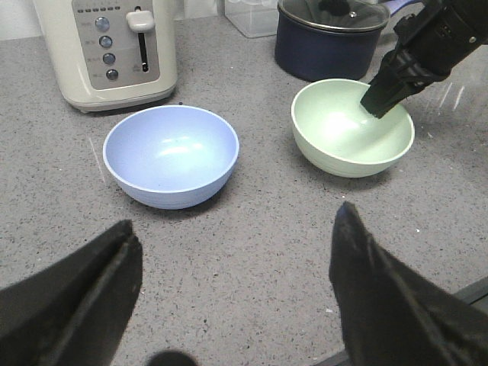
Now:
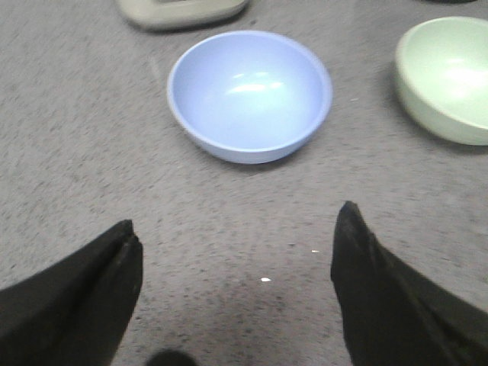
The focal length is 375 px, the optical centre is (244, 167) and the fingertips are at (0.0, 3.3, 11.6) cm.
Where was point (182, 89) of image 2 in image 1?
[116, 152]
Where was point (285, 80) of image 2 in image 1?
[205, 141]
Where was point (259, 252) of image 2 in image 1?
[186, 285]
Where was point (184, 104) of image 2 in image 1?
[118, 164]
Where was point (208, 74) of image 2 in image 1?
[139, 140]
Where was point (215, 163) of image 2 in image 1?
[146, 215]
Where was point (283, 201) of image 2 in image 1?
[208, 240]
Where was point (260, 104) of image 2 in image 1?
[185, 163]
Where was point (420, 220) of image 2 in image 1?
[321, 243]
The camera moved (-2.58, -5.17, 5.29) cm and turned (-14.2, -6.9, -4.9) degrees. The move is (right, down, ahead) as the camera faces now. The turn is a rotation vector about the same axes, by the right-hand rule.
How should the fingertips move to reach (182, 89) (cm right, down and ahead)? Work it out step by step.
Same point in image 1: (116, 152)
Lens distortion: small
With the camera's turn undone = (116, 152) rotated by (14.2, 6.9, 4.9) degrees = (166, 49)
Shift in y = 49 − 89 = -40 px
Pixels from centre = 49 − 167 = -118 px
Depth = (focal length × move down − pixels from centre × move ahead) / shift = (375 × (-5.17) − (-118) × 5.29) / (-40) = (-1938.75 − (-624.22)) / (-40) = -1314.53 / (-40) = 32.9 cm
Right of the camera = (x − centre x) × depth / focal length = (182 − 244) × 32.9 / 375 = -5.4 cm
Down from the camera = (y − centre y) × depth / focal length = (89 − 167) × 32.9 / 375 = -6.8 cm
Offset = (right, down, depth) − fingertips = (-5.4, -6.8, 32.9) − (0.0, 3.3, 11.6) = (-5.4, -10.1, 21.3) cm
Between the fingers? no
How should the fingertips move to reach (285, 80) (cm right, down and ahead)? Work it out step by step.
Same point in image 1: (205, 141)
Lens distortion: small
With the camera's turn undone = (205, 141) rotated by (14.2, 6.9, 4.9) degrees = (256, 43)
Shift in y = 43 − 80 = -37 px
Pixels from centre = 43 − 167 = -124 px
Depth = (focal length × move down − pixels from centre × move ahead) / shift = (375 × (-5.17) − (-124) × 5.29) / (-37) = (-1938.75 − (-655.96)) / (-37) = -1282.79 / (-37) = 34.7 cm
Right of the camera = (x − centre x) × depth / focal length = (285 − 244) × 34.7 / 375 = 3.8 cm
Down from the camera = (y − centre y) × depth / focal length = (80 − 167) × 34.7 / 375 = -8.1 cm
Offset = (right, down, depth) − fingertips = (3.8, -8.1, 34.7) − (0.0, 3.3, 11.6) = (3.8, -11.4, 23.1) cm
Between the fingers? no
